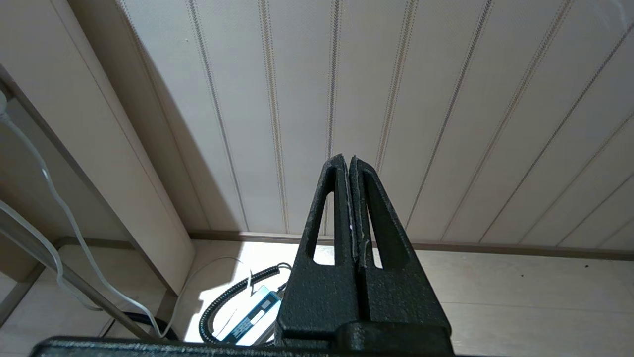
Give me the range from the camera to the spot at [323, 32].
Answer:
I'd say 55.8 centimeters.
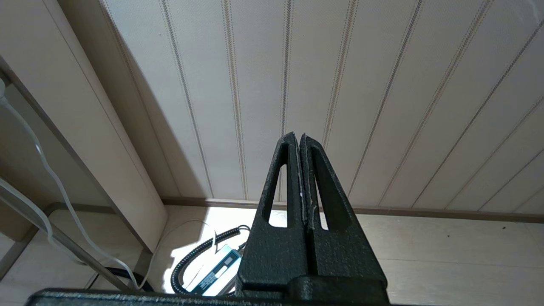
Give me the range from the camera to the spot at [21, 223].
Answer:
I'd say 98.5 centimeters.
